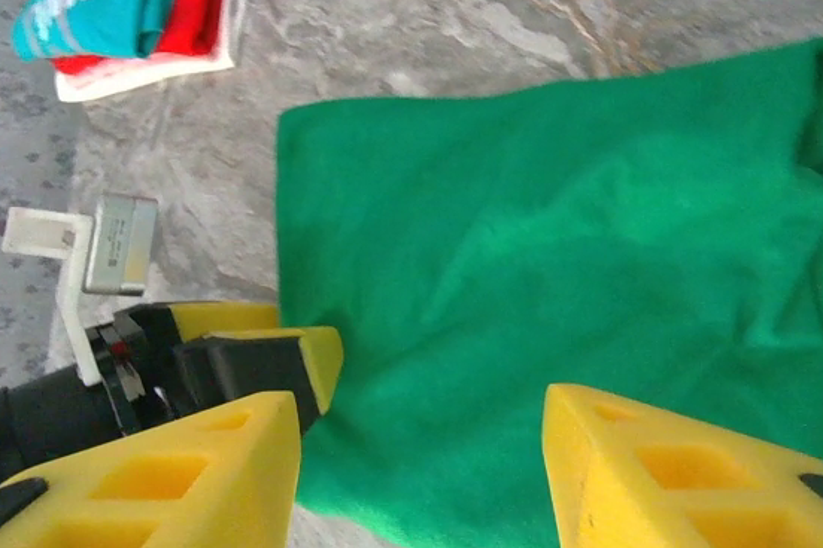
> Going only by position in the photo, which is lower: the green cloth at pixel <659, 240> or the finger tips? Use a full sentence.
In the photo, the finger tips appear lower than the green cloth at pixel <659, 240>.
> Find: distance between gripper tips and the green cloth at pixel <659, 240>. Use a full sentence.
Distance from the claw tips to the green cloth at pixel <659, 240> is estimated at 15.0 centimetres.
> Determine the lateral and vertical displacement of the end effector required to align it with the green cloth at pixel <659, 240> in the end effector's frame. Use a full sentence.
Aligning the claw with the green cloth at pixel <659, 240> in the gripper's own frame takes 8.9 centimetres right and 3.4 centimetres down.
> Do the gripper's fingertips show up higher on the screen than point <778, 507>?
Yes.
